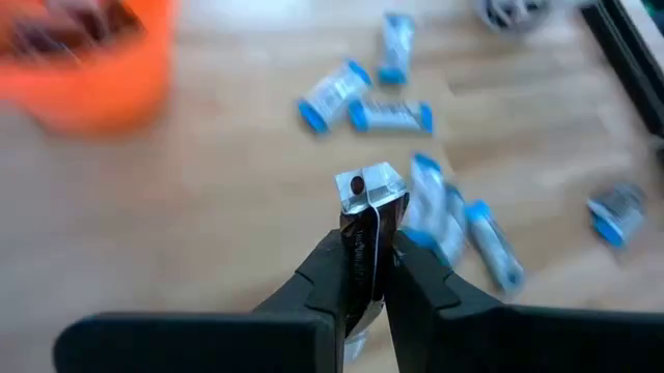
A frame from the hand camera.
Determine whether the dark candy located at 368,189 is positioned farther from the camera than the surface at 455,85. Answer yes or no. No
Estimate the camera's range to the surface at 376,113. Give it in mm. 343
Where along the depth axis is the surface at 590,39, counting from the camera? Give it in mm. 528
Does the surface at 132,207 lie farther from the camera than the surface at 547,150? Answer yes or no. No
